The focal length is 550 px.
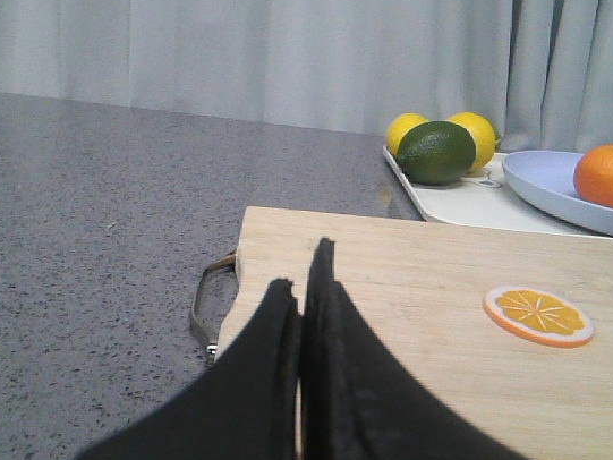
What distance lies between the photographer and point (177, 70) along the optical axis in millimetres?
733

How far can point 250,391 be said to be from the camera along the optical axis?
76 mm

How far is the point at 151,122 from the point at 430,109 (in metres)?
0.379

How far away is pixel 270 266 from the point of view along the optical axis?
1.091 ft

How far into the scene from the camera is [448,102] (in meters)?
0.770

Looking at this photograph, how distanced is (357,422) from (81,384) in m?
0.206

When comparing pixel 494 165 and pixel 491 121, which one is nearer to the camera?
pixel 494 165

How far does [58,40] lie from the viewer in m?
0.713

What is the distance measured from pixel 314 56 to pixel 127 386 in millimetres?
579

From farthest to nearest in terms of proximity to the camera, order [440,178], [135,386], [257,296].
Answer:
[440,178] > [257,296] > [135,386]

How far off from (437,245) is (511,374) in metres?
0.141

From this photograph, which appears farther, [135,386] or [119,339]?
[119,339]

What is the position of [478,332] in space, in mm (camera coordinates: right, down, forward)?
(89, 53, 292)

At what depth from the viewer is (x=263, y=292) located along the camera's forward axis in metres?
0.303

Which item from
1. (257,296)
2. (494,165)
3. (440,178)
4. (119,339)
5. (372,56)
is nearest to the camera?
(119,339)

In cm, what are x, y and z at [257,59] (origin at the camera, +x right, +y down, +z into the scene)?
(-6.5, -22.8, 73.2)

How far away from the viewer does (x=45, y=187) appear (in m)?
0.454

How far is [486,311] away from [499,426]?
0.299ft

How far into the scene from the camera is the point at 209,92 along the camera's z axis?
2.454 feet

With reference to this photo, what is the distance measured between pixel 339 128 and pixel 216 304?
50.8 cm

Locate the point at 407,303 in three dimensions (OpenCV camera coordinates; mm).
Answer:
(56, 40, 311)

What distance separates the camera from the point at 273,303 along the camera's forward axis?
0.361 ft

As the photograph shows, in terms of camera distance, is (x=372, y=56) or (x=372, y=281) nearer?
(x=372, y=281)
